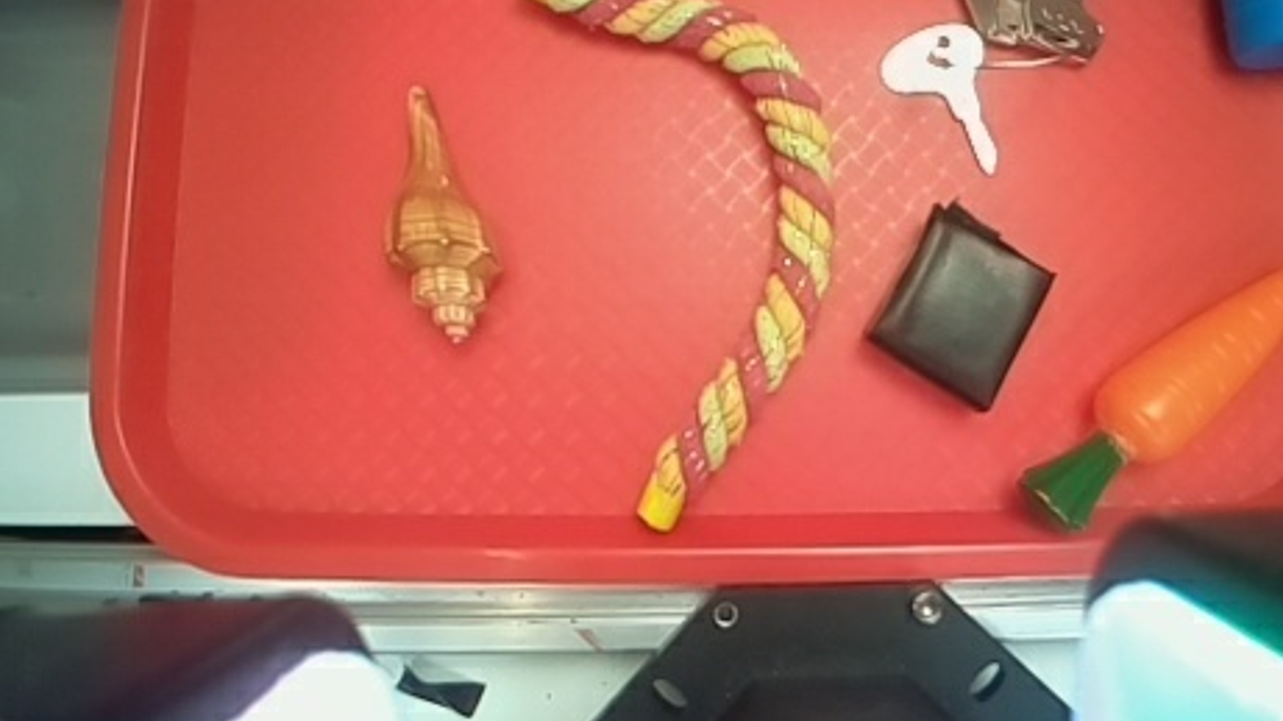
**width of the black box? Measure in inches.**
Roughly 1.6 inches.

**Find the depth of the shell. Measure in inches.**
Roughly 10.6 inches.

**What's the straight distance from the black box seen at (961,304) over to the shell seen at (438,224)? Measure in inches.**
Roughly 6.2 inches.

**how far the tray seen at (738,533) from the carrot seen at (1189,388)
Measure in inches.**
Roughly 5.5 inches.

